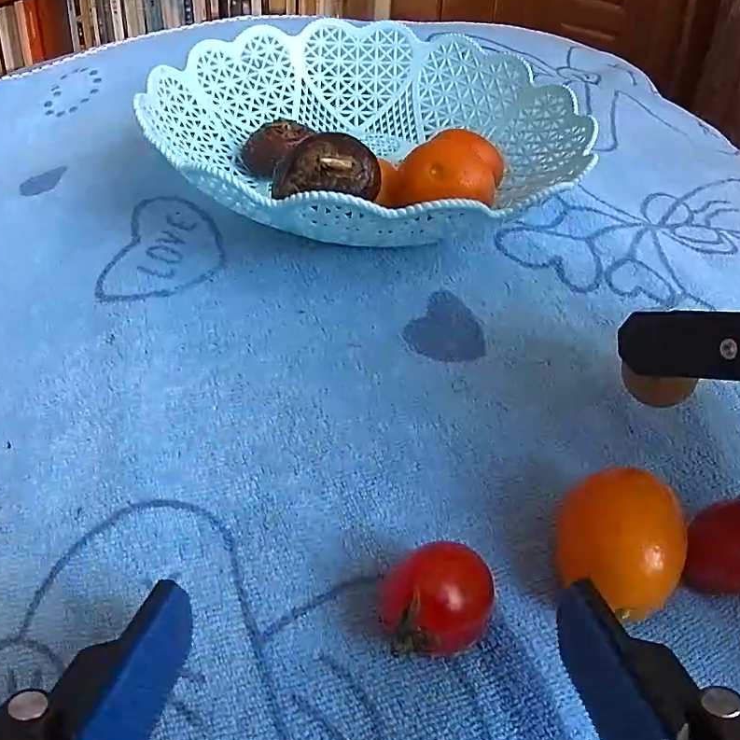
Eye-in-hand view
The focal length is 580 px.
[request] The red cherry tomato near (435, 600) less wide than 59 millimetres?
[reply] Yep
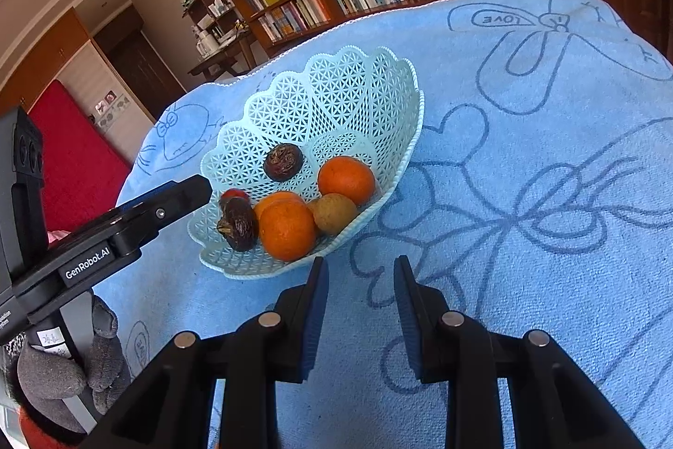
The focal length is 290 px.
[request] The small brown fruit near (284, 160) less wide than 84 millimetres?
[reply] Yep
